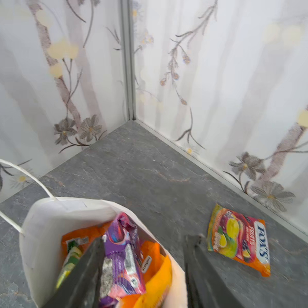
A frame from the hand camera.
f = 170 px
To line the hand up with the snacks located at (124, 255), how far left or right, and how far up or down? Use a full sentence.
To face the snacks located at (124, 255) head-on, the hand should translate 2.4cm left and 15.0cm down.

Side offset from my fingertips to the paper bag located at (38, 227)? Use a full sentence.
Centering the tool tip on the paper bag located at (38, 227) calls for a sideways translation of 15.4cm left.

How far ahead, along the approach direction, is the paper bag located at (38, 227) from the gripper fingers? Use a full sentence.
Looking down the gripper's axis, the fingertips are behind the paper bag located at (38, 227) by 12.1cm.

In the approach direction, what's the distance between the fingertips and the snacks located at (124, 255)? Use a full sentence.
The approach-axis offset between the TCP and the snacks located at (124, 255) is 9.6cm.

